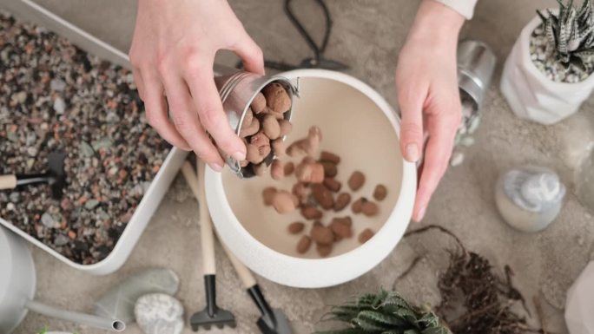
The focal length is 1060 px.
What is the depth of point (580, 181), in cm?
103.8
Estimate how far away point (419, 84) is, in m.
0.92
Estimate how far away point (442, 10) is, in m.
0.95
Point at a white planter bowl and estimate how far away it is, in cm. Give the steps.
Location: (359, 151)
Endpoints: (260, 274), (384, 101)
Size in pixels = √((384 - 260)² + (274 - 101)²) = 213 px
Real size ≈ 19.5 cm
Distance = focal length × real size / size in pixels = 1060 × 19.5 / 213 = 97.0 cm
